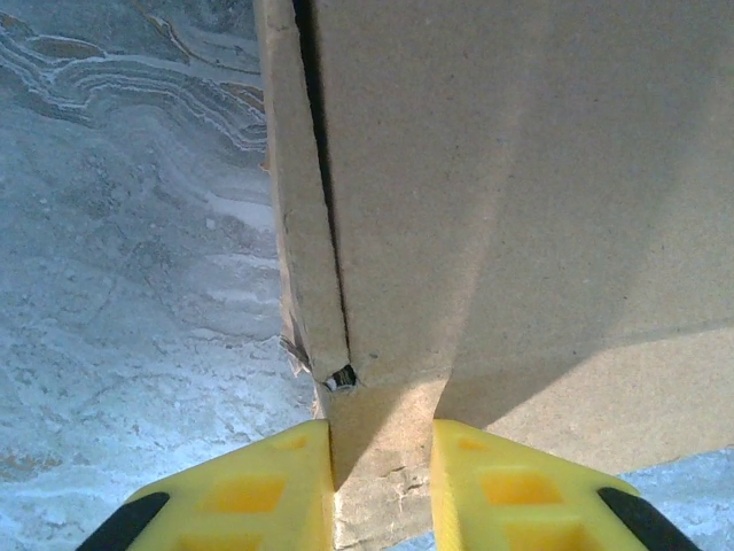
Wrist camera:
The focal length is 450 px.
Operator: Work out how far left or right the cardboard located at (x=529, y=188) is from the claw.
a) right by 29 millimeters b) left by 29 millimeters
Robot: a
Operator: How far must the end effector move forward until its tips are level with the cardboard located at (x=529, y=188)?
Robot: 19 millimeters
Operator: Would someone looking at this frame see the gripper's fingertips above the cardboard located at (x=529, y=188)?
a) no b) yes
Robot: a
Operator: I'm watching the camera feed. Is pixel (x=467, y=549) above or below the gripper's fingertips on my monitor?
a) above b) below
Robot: b
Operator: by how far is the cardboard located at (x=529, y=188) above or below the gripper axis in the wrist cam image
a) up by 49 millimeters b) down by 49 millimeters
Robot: a
